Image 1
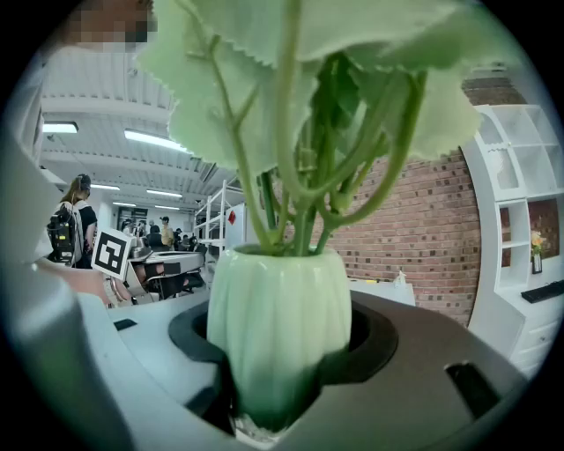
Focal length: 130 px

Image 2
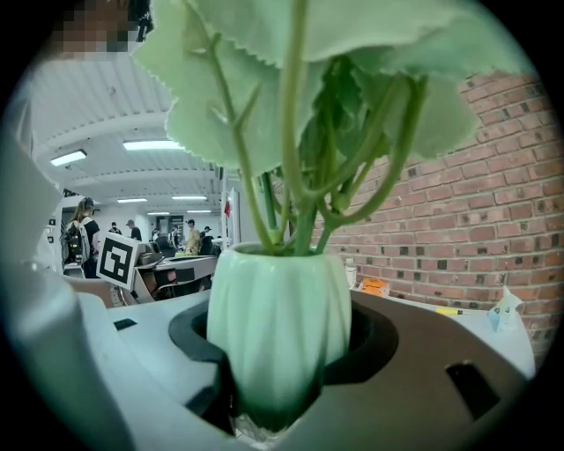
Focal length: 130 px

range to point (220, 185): 3.8 m
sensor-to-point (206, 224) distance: 3.9 m
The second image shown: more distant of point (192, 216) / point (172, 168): point (192, 216)
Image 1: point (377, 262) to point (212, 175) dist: 3.4 m
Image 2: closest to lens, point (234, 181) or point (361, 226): point (361, 226)
